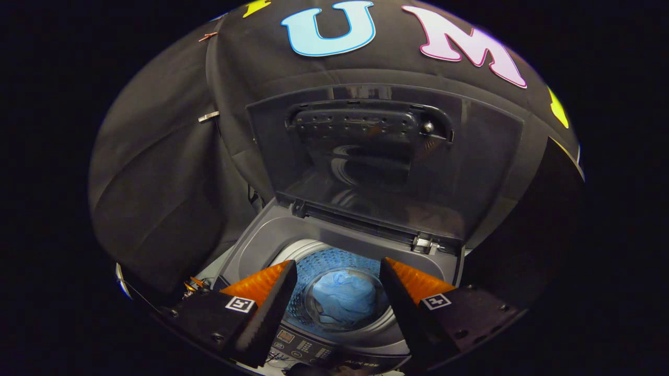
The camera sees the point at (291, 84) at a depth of 453mm.
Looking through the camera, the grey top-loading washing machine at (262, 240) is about 299mm away.
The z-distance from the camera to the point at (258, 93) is 511mm.
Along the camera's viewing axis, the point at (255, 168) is 841mm out.
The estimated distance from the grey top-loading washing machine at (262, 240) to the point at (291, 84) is 559mm.
